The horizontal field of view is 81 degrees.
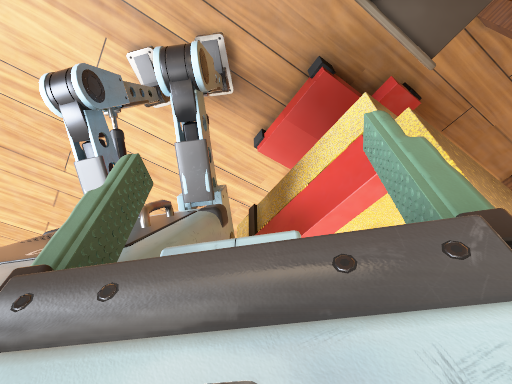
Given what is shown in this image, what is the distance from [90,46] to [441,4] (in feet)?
3.448

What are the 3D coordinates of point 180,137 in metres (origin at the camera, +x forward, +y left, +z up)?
(0.600, 0.151, 0.109)

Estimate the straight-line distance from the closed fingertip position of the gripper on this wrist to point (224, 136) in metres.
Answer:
1.072

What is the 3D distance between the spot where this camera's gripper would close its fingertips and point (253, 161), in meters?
1.139

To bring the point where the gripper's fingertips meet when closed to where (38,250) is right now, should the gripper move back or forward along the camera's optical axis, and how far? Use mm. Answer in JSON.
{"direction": "forward", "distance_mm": 181}

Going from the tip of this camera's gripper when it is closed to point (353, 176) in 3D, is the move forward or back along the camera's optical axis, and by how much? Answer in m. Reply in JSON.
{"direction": "forward", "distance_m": 0.376}

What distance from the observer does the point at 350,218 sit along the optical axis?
21.79 inches

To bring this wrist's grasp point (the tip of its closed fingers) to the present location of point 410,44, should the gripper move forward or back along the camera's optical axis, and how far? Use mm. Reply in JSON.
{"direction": "forward", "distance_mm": 72}

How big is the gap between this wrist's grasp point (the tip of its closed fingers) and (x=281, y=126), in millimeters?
946

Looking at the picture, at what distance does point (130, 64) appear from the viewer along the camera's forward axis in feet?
3.204

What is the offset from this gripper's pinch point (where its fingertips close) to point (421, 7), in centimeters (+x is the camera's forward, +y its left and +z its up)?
(6.2, -12.1, 11.1)

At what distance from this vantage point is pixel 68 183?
1351 mm

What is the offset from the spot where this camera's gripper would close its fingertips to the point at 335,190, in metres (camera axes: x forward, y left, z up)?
(0.402, -0.149, -0.018)

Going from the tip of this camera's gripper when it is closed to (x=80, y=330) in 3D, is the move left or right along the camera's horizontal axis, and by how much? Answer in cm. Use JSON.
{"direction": "left", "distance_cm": 3.1}

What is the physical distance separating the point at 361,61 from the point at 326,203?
0.678 meters

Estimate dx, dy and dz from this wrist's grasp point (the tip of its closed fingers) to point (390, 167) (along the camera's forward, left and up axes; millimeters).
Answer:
(-37, -54, -11)

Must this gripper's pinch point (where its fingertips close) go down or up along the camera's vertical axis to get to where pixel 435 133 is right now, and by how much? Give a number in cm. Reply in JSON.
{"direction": "up", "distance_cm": 8.3}

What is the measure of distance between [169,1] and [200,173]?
0.606 metres

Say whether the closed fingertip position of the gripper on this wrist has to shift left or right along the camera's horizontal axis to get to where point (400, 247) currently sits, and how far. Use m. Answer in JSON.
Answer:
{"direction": "right", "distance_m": 0.031}

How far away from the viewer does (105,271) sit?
7.0 cm
